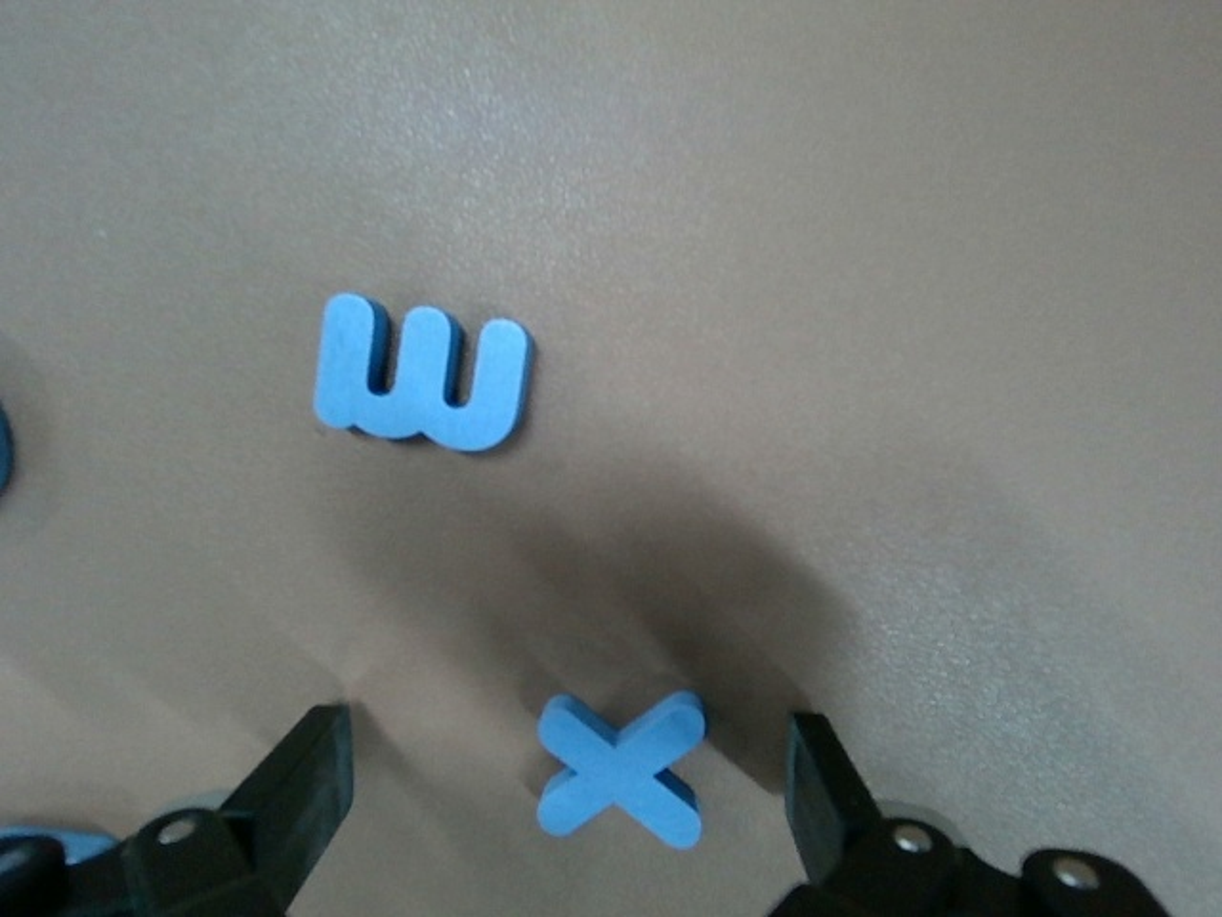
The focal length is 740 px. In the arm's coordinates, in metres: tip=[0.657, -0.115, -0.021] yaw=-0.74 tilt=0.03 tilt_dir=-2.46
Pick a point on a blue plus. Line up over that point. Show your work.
Blue plus: at (621, 767)
Spot straight below the gripper: (570, 746)
Offset right in the picture ~ 0.012 m
Offset up in the picture ~ 0.008 m (as if seen from straight overhead; perspective puts the point's pixel below the landing spot)
Picture right, in the arm's axes = (cos(yaw), sin(yaw)) = (cos(-0.74), sin(-0.74)) = (0.738, -0.674)
Picture up, in the arm's axes = (-sin(yaw), cos(yaw)) = (0.674, 0.738)
Move = offset right * picture right + offset up * picture up = 0.012 * (0.738, -0.674) + 0.008 * (0.674, 0.738) = (0.014, -0.002) m
Goal = tip + move = (0.657, -0.115) + (0.014, -0.002) = (0.671, -0.117) m
Length of the move = sqrt(0.014**2 + (-0.002)**2) = 0.014 m
Lined up already (within 0.02 m)? 0.014 < 0.02, so yes
